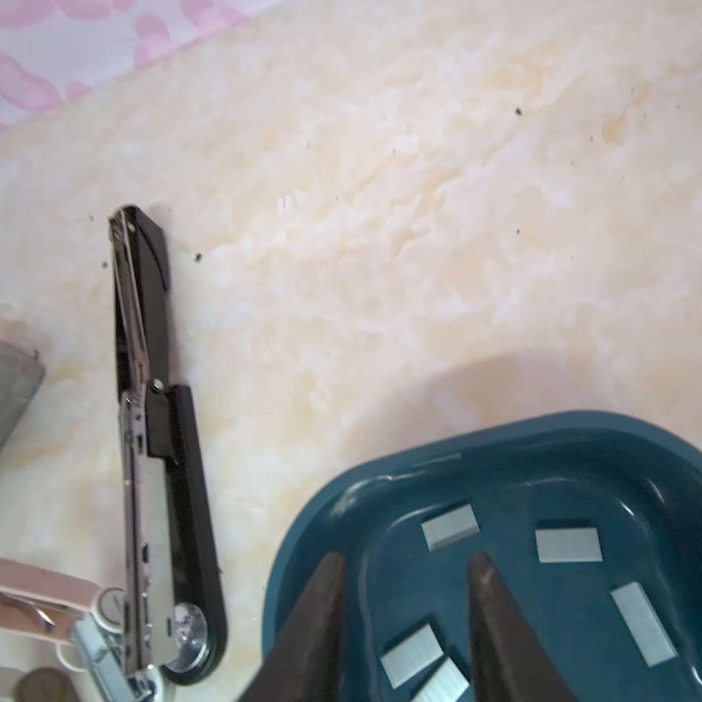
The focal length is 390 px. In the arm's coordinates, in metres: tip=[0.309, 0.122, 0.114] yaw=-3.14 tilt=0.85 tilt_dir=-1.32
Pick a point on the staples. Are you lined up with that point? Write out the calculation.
Staples: at (449, 525)
Going straight down, the gripper lands at: (457, 540)
Gap right in the picture ≈ -0.003 m
Gap up in the picture ≈ 0.007 m
Picture right, in the arm's axes = (cos(yaw), sin(yaw)) = (cos(-3.14), sin(-3.14)) = (-1.000, -0.002)
Picture up, in the arm's axes = (-sin(yaw), cos(yaw)) = (0.002, -1.000)
Move = gap right × picture right + gap up × picture up = -0.003 × (-1.000, -0.002) + 0.007 × (0.002, -1.000) = (0.003, -0.007) m
Goal = tip + move = (0.309, 0.122) + (0.003, -0.007) = (0.312, 0.115) m
Length of the move = √(0.003² + (-0.007)²) = 0.008 m
Lined up (within 0.02 m)? 0.008 < 0.02, so yes
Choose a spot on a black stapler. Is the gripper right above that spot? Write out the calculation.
Black stapler: at (191, 485)
Going straight down, the gripper lands at: (457, 540)
Gap right in the picture ≈ -0.151 m
Gap up in the picture ≈ 0.025 m
Picture right, in the arm's axes = (cos(yaw), sin(yaw)) = (cos(-3.14), sin(-3.14)) = (-1.000, -0.002)
Picture up, in the arm's axes = (-sin(yaw), cos(yaw)) = (0.002, -1.000)
Move = gap right × picture right + gap up × picture up = -0.151 × (-1.000, -0.002) + 0.025 × (0.002, -1.000) = (0.151, -0.025) m
Goal = tip + move = (0.309, 0.122) + (0.151, -0.025) = (0.460, 0.097) m
Length of the move = √(0.151² + (-0.025)²) = 0.153 m
Lined up (within 0.02 m)? 0.153 ≥ 0.02, so no
